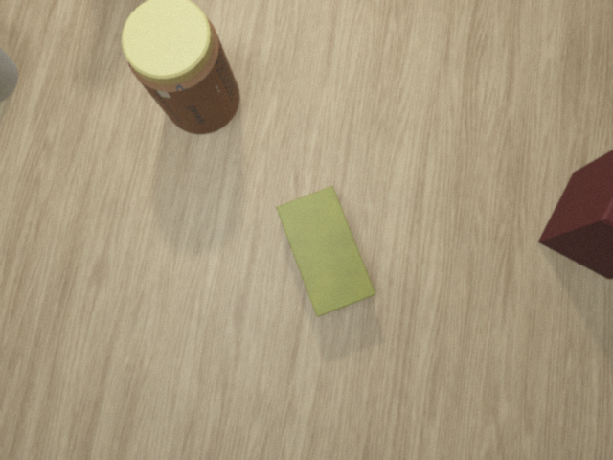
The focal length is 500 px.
- Is point (87, 196) nearer the camera than the jar @ (181, 64), or is it the reverse?
= jar @ (181, 64)
- What distance is point (225, 69) from the camera at? Report lengths in cm. Leave out the unit.
= 46.1
- Of point (325, 220) and point (203, 49), which one is farther from the camera?
= point (325, 220)
- Which is nearer to us in this shot, point (171, 12) or point (234, 104)?
= point (171, 12)
- Please report the distance between the lens and the block @ (325, 251). Report lengths in cm. Leave out the unit.
= 46.9
- I'd like the distance from the camera to point (315, 226). Report lengths in cm. Leave out the unit.
= 47.3
